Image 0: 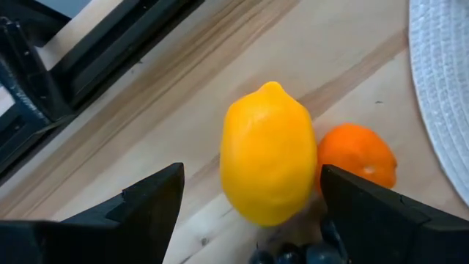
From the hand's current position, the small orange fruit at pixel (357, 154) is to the right.
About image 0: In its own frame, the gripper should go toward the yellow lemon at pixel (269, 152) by 0.2 inches right and 0.5 inches up.
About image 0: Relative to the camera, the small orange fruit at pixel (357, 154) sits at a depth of 4.6 inches.
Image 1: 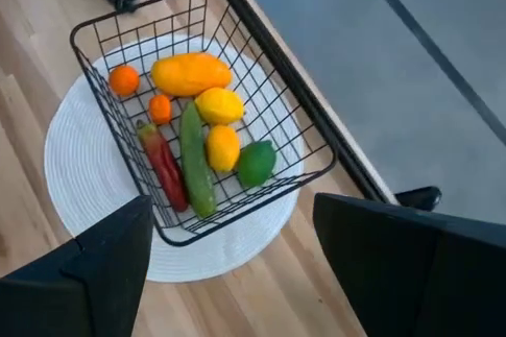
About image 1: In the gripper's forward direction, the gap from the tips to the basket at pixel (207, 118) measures 14.9 inches.
